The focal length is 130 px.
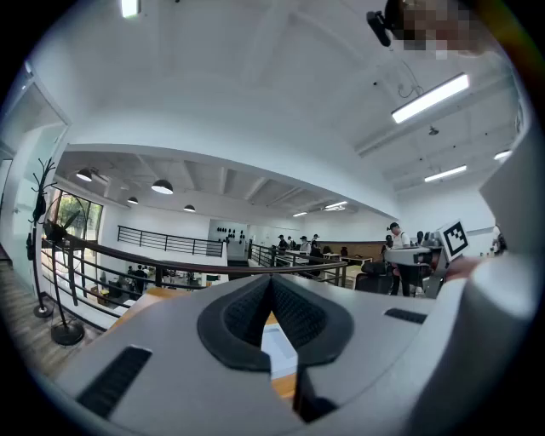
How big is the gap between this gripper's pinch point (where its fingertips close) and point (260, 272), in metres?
1.369

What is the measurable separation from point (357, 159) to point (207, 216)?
672.0 cm

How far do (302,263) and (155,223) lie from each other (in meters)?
6.847

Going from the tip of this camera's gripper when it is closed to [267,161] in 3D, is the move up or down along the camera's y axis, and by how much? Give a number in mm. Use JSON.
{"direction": "up", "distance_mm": 710}

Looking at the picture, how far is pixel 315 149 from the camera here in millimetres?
2009

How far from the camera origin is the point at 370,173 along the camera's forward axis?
9.268 feet

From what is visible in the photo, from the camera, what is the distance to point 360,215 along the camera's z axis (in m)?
5.097

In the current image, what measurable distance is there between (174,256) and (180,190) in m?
3.280

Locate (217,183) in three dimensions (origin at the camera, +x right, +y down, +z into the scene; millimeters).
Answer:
(-2374, -1352, 5445)

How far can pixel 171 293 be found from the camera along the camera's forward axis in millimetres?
804

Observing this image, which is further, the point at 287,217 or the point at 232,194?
the point at 287,217

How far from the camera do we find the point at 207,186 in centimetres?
576.5

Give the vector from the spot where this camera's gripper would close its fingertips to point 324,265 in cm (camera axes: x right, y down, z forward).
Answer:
(79.4, 71.1, 162.0)

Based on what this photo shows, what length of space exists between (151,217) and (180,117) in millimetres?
6268

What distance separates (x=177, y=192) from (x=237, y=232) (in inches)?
154.15

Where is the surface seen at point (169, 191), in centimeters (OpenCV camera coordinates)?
(-227.4, -50.2, 241.9)

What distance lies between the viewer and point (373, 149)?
2.401 meters

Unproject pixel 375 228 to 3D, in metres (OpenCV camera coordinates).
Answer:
(4.328, 0.623, 4.375)

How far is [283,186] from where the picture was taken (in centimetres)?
531.1

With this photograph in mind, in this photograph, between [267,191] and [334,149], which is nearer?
[334,149]

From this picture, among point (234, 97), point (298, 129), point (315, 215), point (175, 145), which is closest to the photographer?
point (175, 145)

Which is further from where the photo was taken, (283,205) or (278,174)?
(283,205)

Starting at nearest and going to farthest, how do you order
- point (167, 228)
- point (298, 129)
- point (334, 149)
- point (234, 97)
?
point (234, 97), point (298, 129), point (334, 149), point (167, 228)

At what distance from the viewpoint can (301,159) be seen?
1803mm

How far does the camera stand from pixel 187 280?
5.258 m

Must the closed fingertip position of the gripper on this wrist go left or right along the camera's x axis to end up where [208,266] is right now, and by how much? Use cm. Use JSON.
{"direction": "left", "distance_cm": 63.9}

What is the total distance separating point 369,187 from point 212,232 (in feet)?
23.816
